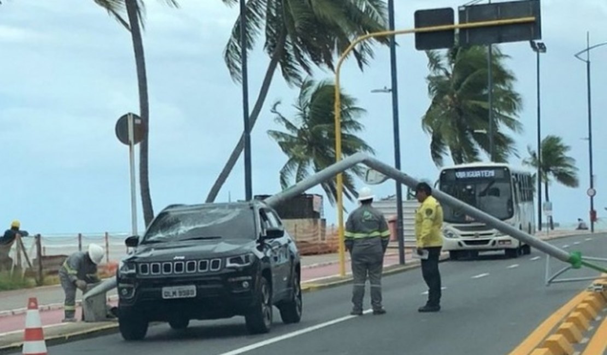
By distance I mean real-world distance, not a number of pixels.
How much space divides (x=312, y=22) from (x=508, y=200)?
28.1 ft

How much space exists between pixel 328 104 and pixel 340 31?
18.8m

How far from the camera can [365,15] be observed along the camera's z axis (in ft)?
130

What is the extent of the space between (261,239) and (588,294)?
6004 millimetres

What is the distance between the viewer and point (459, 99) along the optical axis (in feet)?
209

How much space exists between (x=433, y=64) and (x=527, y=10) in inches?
1604

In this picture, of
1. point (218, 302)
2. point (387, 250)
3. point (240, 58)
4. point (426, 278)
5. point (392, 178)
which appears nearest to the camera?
point (218, 302)

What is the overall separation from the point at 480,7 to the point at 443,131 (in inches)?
1463

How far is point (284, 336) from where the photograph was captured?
17.0 m

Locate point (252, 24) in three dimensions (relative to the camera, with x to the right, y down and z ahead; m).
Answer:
(-1.49, -4.45, 38.25)

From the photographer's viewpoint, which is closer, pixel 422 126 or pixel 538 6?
pixel 538 6

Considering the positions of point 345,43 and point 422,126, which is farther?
point 422,126

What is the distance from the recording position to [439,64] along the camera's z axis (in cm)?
6631

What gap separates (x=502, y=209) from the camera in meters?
40.9

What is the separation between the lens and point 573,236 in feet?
218

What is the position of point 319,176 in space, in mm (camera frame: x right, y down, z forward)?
(282, -14, 23000)

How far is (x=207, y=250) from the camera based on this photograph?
55.4 ft

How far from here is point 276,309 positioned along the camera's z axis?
21953 mm

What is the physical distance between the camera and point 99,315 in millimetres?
19875

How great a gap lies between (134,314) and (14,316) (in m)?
6.47

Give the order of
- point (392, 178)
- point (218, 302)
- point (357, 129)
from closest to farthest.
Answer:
1. point (218, 302)
2. point (392, 178)
3. point (357, 129)

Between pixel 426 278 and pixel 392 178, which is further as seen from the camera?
pixel 392 178

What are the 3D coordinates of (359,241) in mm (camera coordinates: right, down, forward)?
(823, 945, 19500)
